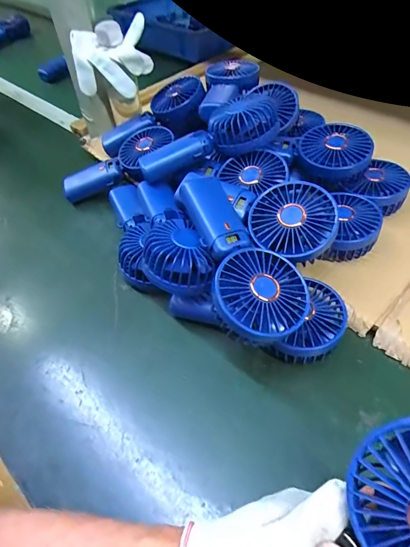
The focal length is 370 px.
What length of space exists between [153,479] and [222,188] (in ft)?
0.950

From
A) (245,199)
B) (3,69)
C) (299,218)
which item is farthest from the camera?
(3,69)

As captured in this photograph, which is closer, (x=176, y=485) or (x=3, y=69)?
(x=176, y=485)

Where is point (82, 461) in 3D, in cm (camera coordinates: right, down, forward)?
(-11.1, 17.0, 33.4)

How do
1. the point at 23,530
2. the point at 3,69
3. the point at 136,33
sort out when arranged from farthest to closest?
the point at 3,69 > the point at 136,33 > the point at 23,530

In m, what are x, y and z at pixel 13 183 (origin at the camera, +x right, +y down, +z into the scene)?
(-0.427, -0.201, 0.824)

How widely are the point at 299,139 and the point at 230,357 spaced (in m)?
0.287

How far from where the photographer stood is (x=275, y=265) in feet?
1.134

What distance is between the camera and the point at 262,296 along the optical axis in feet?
1.069

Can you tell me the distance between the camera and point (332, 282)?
1.392 ft

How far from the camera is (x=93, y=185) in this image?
549mm

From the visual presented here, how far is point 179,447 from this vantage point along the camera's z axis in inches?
13.12

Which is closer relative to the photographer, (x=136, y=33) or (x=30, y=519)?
(x=30, y=519)

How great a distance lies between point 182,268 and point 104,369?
0.135m

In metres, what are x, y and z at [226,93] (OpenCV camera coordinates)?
(0.033, -0.270, 0.556)

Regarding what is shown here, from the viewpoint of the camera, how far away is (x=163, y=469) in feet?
1.059

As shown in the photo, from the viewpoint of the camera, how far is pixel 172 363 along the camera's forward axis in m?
0.383

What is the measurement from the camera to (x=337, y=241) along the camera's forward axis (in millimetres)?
405

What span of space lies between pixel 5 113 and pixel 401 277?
2.531 feet

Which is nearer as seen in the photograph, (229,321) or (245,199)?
(229,321)

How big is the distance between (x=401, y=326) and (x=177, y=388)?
0.237 meters

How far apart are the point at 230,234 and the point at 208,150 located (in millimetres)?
158

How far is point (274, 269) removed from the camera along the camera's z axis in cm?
34.4
